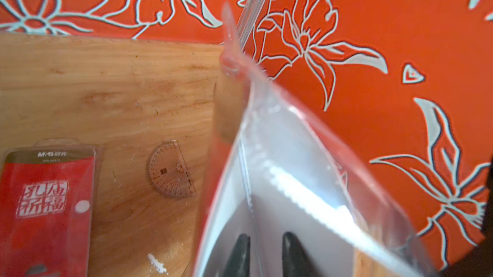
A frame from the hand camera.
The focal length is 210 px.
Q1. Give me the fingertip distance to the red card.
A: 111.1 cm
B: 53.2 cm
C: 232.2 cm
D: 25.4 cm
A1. D

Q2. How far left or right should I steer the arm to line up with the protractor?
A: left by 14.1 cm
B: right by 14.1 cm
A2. A

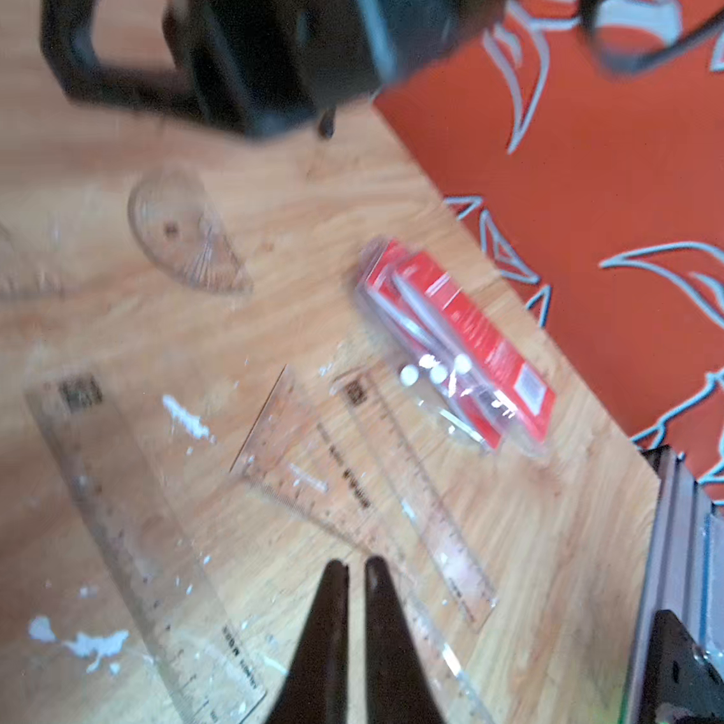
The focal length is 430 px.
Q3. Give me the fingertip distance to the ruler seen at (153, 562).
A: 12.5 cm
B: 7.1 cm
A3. A

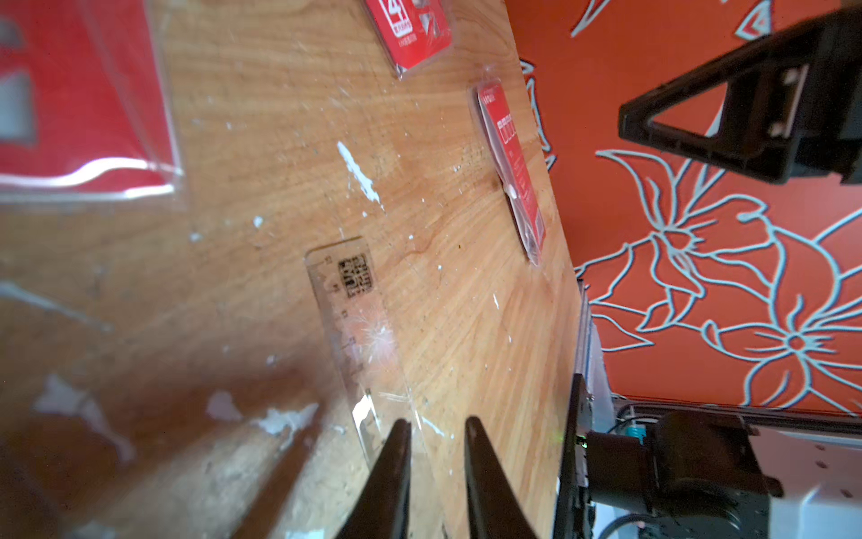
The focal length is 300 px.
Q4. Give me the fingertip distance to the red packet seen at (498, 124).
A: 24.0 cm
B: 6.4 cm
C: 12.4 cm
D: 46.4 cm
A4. A

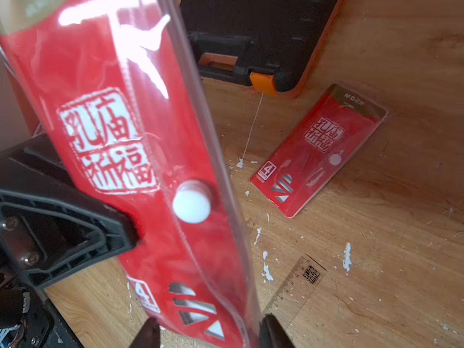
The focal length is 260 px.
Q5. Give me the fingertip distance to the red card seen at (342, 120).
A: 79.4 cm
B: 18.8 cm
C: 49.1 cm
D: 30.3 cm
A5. D

